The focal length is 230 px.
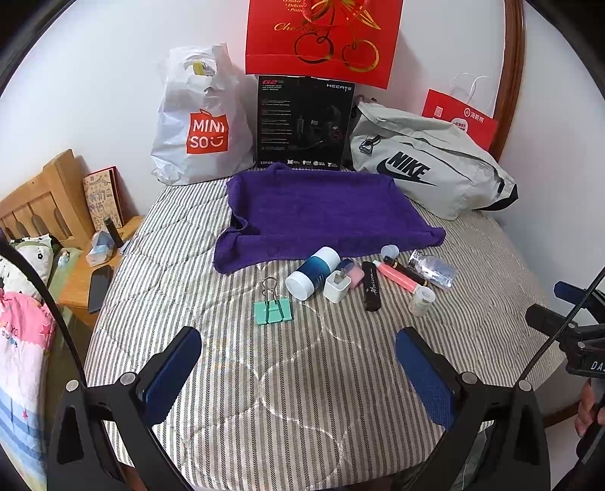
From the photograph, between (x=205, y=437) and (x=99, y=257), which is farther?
(x=99, y=257)

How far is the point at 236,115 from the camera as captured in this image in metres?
0.376

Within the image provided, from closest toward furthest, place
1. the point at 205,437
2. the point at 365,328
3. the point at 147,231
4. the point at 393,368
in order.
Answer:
the point at 205,437
the point at 393,368
the point at 365,328
the point at 147,231

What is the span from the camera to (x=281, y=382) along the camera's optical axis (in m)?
0.220

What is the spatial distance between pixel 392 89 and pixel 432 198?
32.5cm

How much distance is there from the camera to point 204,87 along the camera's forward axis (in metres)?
0.287

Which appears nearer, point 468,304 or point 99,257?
point 468,304

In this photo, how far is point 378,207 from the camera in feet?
1.453

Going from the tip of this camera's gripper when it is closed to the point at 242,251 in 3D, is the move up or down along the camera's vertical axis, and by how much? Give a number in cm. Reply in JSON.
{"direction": "up", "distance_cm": 5.0}

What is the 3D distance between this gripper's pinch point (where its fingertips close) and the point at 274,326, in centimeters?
14.2

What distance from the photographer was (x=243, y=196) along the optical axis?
16.12 inches

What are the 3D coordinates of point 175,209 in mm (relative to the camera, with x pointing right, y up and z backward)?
(-248, 106, -409)

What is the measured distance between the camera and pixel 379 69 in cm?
34.8

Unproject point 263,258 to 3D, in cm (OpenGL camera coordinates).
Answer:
(-5.0, 0.5, -32.8)

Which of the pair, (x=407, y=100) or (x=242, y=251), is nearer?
(x=242, y=251)

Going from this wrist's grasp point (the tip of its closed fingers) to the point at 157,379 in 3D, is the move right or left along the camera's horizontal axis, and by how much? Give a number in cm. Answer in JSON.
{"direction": "left", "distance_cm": 5.1}

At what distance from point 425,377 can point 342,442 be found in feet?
0.547

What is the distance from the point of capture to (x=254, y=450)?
0.547ft

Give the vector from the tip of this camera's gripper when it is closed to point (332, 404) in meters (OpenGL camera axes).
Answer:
(0.034, -0.112, -0.075)

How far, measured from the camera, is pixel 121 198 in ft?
2.035

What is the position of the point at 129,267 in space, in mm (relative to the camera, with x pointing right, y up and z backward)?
(-274, -10, -303)

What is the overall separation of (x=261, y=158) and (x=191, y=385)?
49.3 centimetres

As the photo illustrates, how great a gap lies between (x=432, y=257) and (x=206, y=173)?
0.472 meters

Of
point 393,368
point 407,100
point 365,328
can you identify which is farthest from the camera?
point 407,100

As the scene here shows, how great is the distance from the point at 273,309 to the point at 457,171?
452mm

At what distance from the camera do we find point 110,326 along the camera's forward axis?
23.3 centimetres

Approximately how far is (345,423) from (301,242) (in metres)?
0.235
